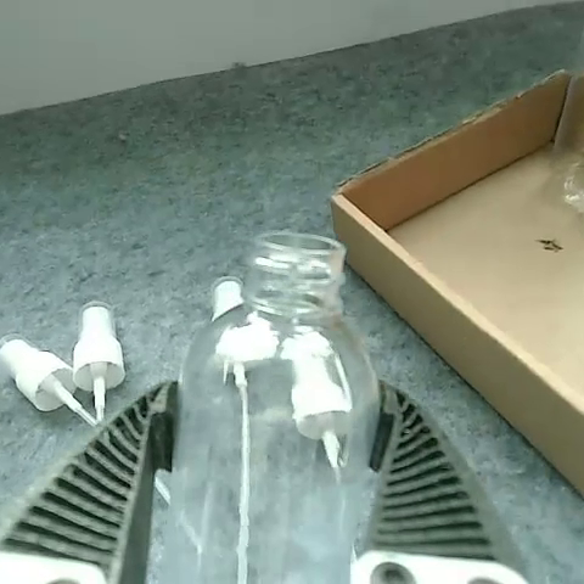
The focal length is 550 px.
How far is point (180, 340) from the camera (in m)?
0.27
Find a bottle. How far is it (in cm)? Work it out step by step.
Location: (280, 394)
Endpoints: (179, 402), (376, 420)
Apparent size = sqrt((376 - 179)^2 + (420 - 402)^2) = 198 px
Physical size: about 4.0 cm
Distance from the camera = focal length * physical size / apparent size = 550 * 4.0 / 198 = 11.1 cm
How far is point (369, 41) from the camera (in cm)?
41.9
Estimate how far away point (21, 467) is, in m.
0.24
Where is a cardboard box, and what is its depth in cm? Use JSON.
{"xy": [459, 228], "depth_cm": 27.8}
